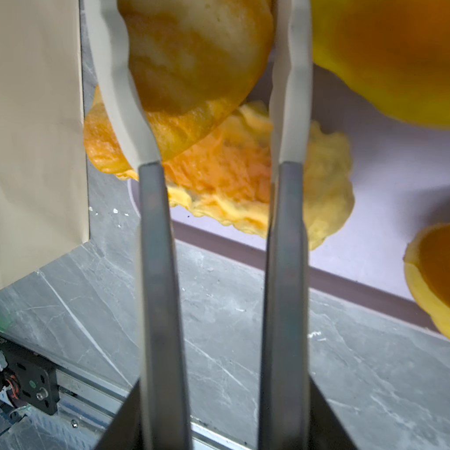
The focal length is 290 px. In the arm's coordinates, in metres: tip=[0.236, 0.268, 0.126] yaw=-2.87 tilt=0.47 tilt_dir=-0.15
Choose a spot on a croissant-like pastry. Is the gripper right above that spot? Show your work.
Croissant-like pastry: pixel (193, 41)
Going straight down, the gripper lands at: (291, 241)
Gap right in the picture: about -0.022 m
Gap up in the picture: about 0.096 m
Picture right, in the arm's axes = (cos(yaw), sin(yaw)) = (cos(-2.87), sin(-2.87)) = (-0.963, -0.268)
Picture up, in the arm's axes = (-sin(yaw), cos(yaw)) = (0.268, -0.963)
Move = gap right * picture right + gap up * picture up = -0.022 * (-0.963, -0.268) + 0.096 * (0.268, -0.963) = (0.047, -0.087) m
Target = tip + move = (0.236, 0.268) + (0.047, -0.087) = (0.283, 0.181) m
Length of the move = sqrt(0.047^2 + (-0.087)^2) = 0.099 m
Lined up (within 0.02 m)? 0.099 >= 0.02, so no
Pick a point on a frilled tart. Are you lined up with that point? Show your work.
Frilled tart: pixel (238, 187)
Going straight down, the gripper lands at: (291, 241)
Gap right in the picture: about -0.020 m
Gap up in the picture: about 0.042 m
Picture right, in the arm's axes = (cos(yaw), sin(yaw)) = (cos(-2.87), sin(-2.87)) = (-0.963, -0.268)
Picture up, in the arm's axes = (-sin(yaw), cos(yaw)) = (0.268, -0.963)
Move = gap right * picture right + gap up * picture up = -0.020 * (-0.963, -0.268) + 0.042 * (0.268, -0.963) = (0.031, -0.035) m
Target = tip + move = (0.236, 0.268) + (0.031, -0.035) = (0.267, 0.233) m
Length of the move = sqrt(0.031^2 + (-0.035)^2) = 0.047 m
Lined up (within 0.02 m)? 0.047 >= 0.02, so no
